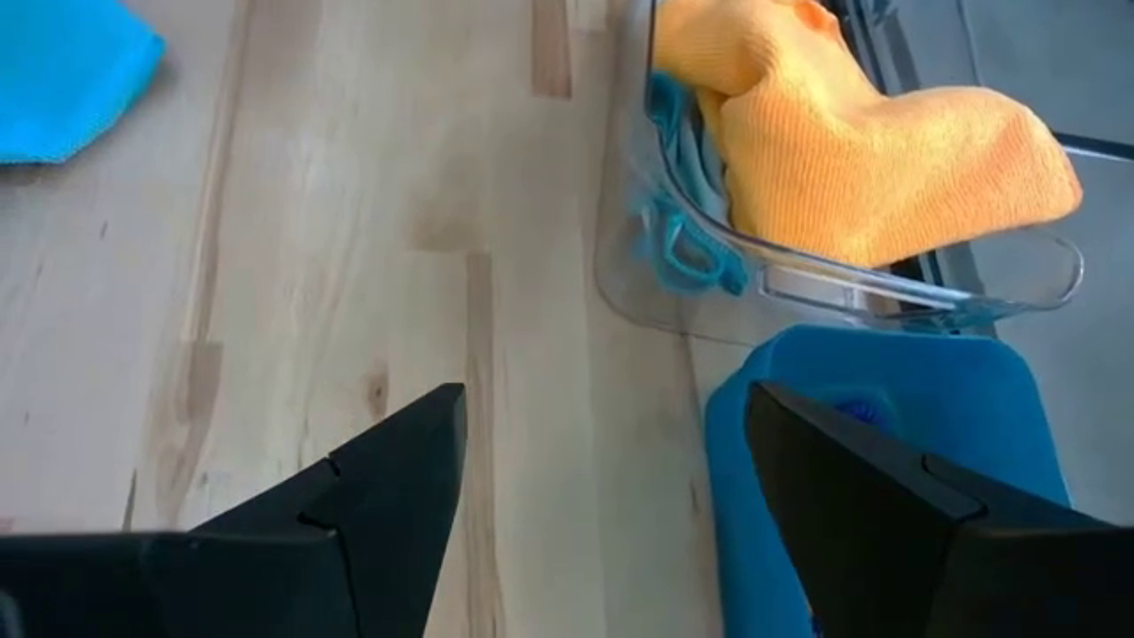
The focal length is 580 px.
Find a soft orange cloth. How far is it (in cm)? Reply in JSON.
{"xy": [876, 178], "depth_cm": 20.5}
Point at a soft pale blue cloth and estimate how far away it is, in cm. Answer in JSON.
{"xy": [80, 50], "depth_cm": 24.2}
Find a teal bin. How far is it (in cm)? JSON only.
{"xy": [939, 389], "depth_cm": 26.4}
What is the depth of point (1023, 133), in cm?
23.0
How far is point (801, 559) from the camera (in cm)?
8.8
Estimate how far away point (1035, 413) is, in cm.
23.4
